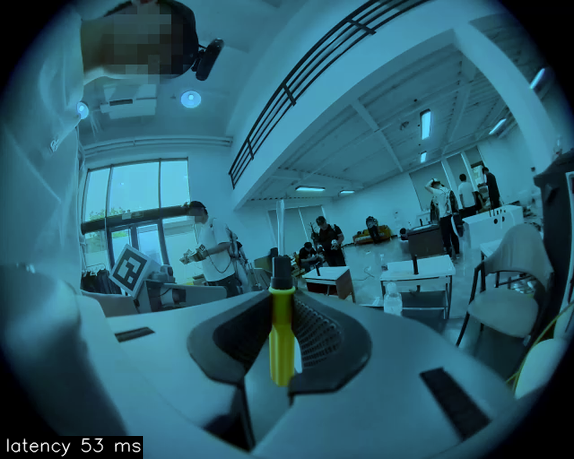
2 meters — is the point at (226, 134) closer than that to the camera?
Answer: No
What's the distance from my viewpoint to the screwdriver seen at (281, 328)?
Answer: About 0.09 meters
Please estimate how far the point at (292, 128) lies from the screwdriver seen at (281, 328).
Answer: About 2.18 meters
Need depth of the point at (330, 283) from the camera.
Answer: About 1.69 meters
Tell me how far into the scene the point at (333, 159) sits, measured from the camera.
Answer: About 2.73 meters
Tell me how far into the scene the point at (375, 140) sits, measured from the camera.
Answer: About 2.36 meters
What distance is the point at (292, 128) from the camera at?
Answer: About 1.69 meters
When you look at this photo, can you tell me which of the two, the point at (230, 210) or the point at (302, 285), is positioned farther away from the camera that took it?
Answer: The point at (230, 210)
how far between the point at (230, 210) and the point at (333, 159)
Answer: About 3.32 meters
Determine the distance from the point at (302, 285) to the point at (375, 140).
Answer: About 3.99 meters
